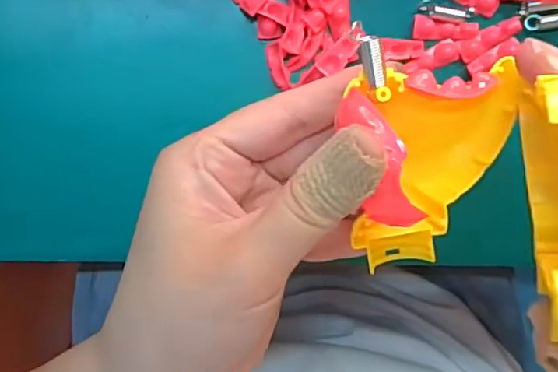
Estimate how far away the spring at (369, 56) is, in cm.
17.7
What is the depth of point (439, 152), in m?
0.175
